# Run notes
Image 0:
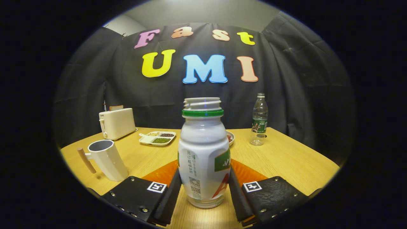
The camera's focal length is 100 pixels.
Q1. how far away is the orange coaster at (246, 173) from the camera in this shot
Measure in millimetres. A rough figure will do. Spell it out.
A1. Ninety-three millimetres.

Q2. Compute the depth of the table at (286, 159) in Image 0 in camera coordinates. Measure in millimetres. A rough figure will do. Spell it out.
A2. Two hundred twenty-seven millimetres.

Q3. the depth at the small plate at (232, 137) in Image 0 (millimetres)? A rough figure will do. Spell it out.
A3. Four hundred fourteen millimetres.

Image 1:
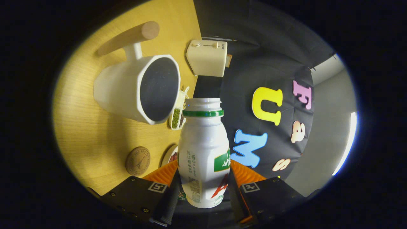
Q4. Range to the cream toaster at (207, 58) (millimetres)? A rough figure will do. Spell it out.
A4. Three hundred fifteen millimetres.

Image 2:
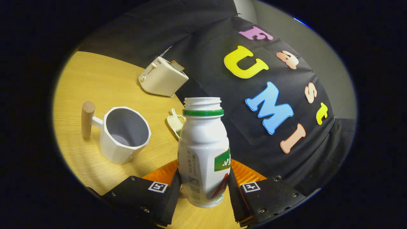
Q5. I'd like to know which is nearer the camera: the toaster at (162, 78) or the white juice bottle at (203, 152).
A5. The white juice bottle.

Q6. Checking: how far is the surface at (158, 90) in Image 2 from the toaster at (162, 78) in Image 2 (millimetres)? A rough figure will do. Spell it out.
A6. Seventy-seven millimetres.

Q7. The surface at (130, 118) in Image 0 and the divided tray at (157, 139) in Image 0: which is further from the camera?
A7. The surface at (130, 118) in Image 0.

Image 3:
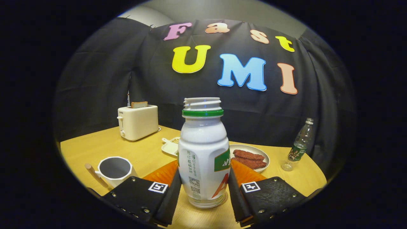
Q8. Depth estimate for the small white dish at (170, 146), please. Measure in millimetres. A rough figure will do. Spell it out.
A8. Three hundred sixty-one millimetres.

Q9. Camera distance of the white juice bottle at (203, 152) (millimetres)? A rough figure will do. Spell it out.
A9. Eighty millimetres.

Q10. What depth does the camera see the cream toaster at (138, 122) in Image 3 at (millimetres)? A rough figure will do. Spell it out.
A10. Three hundred ninety-one millimetres.

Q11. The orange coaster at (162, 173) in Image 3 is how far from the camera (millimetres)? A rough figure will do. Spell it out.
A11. Ninety-four millimetres.

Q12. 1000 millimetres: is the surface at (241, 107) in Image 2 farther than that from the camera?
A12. No.

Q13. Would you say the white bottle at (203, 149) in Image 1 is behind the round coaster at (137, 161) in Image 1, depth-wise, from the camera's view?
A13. No.

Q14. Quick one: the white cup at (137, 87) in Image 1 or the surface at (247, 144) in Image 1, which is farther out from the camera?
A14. The surface at (247, 144) in Image 1.

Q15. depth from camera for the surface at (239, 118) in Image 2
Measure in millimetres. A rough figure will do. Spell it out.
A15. Six hundred thirty-seven millimetres.

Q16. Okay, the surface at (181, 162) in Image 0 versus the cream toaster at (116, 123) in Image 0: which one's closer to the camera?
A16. The surface at (181, 162) in Image 0.

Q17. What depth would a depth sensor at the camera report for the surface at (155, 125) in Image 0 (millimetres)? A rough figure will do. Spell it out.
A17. Seven hundred twelve millimetres.

